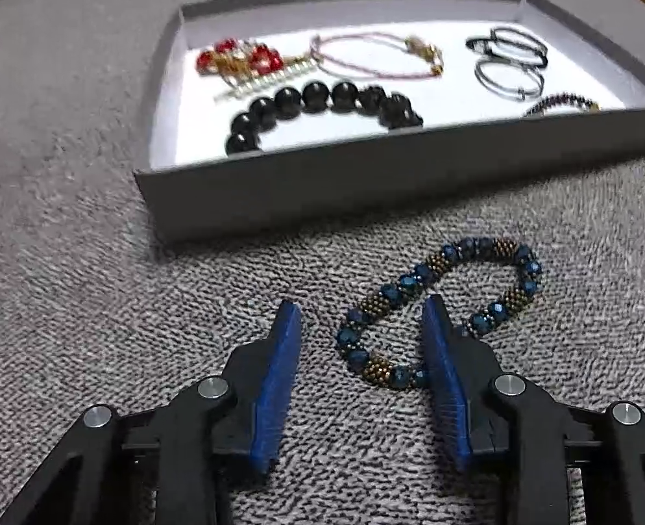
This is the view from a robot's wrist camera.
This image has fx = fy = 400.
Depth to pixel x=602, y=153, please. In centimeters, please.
15.7 cm
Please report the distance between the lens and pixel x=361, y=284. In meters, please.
0.128 m
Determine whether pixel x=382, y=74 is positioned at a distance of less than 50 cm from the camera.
Yes
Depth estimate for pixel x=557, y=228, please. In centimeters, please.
13.7 cm
